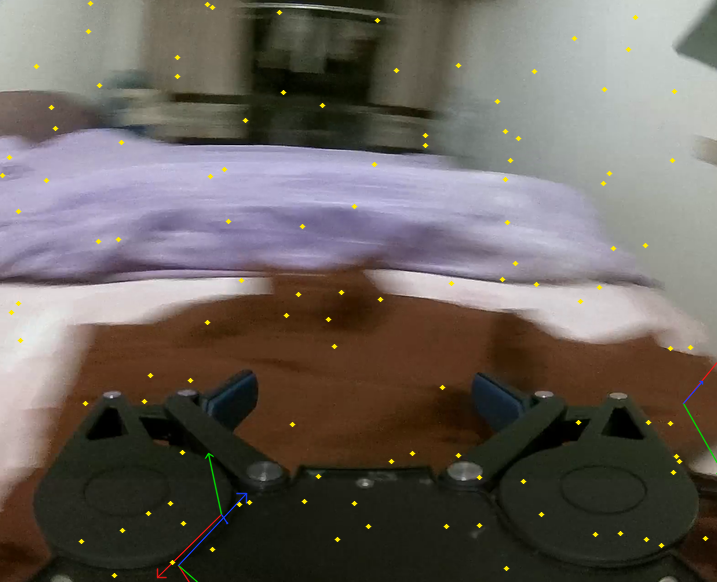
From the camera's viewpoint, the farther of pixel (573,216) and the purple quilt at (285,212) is pixel (573,216).
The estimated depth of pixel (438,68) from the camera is 2.07 m.
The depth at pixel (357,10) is 2.20 m.
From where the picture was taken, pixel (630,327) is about 0.36 m away.
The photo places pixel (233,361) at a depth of 0.23 m.
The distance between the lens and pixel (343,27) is 2.27 m.
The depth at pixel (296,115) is 2.79 m.
